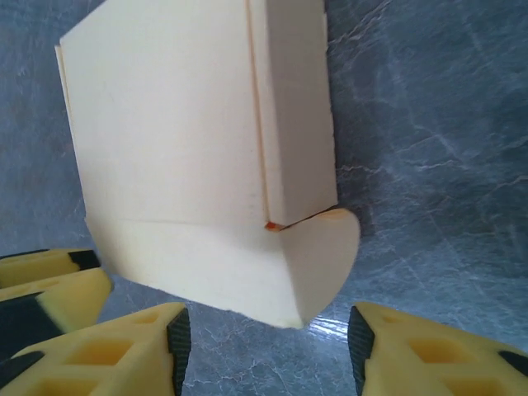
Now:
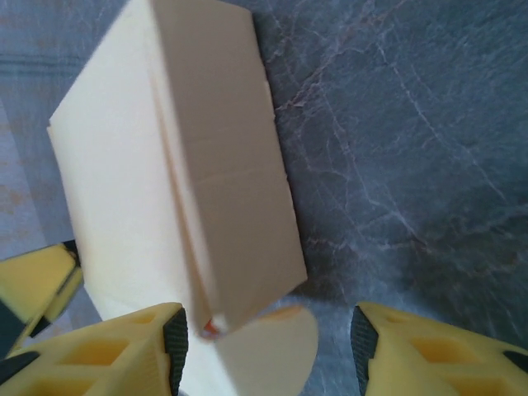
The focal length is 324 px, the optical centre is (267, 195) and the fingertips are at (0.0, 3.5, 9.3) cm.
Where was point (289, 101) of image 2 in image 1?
[344, 34]
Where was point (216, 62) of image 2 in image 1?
out of view
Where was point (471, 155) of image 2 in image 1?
[518, 79]
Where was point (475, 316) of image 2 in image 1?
[499, 221]
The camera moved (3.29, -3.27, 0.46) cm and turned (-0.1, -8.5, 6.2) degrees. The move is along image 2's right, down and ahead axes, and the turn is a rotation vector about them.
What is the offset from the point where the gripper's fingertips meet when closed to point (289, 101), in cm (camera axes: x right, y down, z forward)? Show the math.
Same point in image 1: (344, 34)
Lens distortion: small
Without the rotation = (344, 34) rotated by (0.1, 8.5, -6.2) degrees = (378, 16)
Shift in x = 378 - 289 = 89 px
Pixels from centre = 378 - 267 = 111 px
Depth = (focal length * move right - pixels from centre * move ahead) / shift = (324 * 3.29 - 111 * 0.46) / 89 = (1065.96 - 51.06) / 89 = 1014.9 / 89 = 11.4 cm
Right of the camera = (x - centre x) * depth / focal length = (289 - 267) * 11.4 / 324 = 0.8 cm
Down from the camera = (y - centre y) * depth / focal length = (101 - 195) * 11.4 / 324 = -3.3 cm
From the fingertips = (right, down, depth) - fingertips = (0.8, -3.3, 11.4) - (0.0, 3.5, 9.3) = (0.8, -6.8, 2.1) cm
If I closed now, would that point be between the fingertips? no
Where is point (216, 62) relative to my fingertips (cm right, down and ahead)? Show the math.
Same point in image 1: out of view, so can't triangulate
Depth by eye ~ 10.0 cm
Right of the camera = (x - centre x) * depth / focal length = (216 - 267) * 10.0 / 324 = -1.6 cm
Down from the camera = (y - centre y) * depth / focal length = (62 - 195) * 10.0 / 324 = -4.1 cm
From the fingertips = (right, down, depth) - fingertips = (-1.6, -4.1, 10.0) - (0.0, 3.5, 9.3) = (-1.6, -7.6, 0.7) cm
If I closed now, would that point be between the fingertips? no
